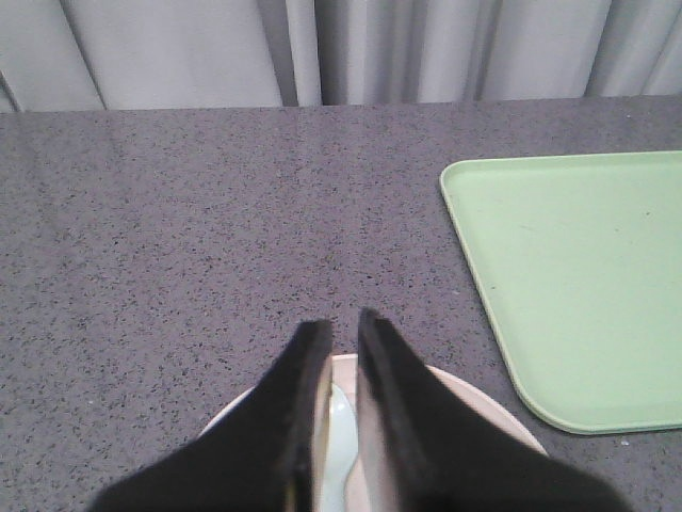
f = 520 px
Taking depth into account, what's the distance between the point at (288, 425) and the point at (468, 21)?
55.4 centimetres.
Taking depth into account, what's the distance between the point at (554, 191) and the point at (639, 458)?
24.0 centimetres.
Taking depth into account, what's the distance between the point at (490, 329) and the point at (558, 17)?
37.6 centimetres.
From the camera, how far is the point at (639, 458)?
28.7 centimetres.
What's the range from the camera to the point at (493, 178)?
48.2 centimetres.
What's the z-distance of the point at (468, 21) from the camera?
54.9 centimetres.
